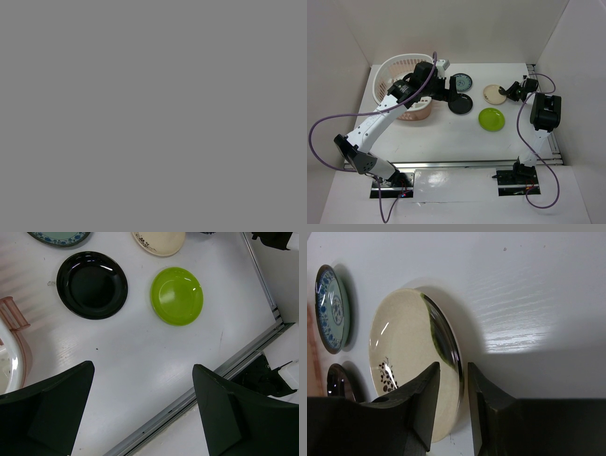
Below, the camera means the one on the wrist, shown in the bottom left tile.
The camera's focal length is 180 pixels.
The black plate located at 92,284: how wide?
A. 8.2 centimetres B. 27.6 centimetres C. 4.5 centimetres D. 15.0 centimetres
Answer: D
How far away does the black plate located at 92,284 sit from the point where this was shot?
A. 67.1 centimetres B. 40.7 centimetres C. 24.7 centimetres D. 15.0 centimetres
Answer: B
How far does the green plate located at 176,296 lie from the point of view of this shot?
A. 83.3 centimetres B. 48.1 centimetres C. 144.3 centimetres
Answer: B
